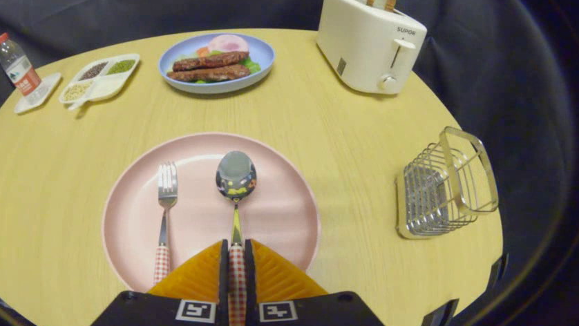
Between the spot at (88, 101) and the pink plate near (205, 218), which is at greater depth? spot at (88, 101)
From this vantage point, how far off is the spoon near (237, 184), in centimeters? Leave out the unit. 18.1
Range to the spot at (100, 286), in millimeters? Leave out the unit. 124
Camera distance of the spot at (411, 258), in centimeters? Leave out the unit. 20.4
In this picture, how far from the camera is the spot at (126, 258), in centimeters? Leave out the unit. 14.2
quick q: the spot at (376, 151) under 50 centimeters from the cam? Yes.
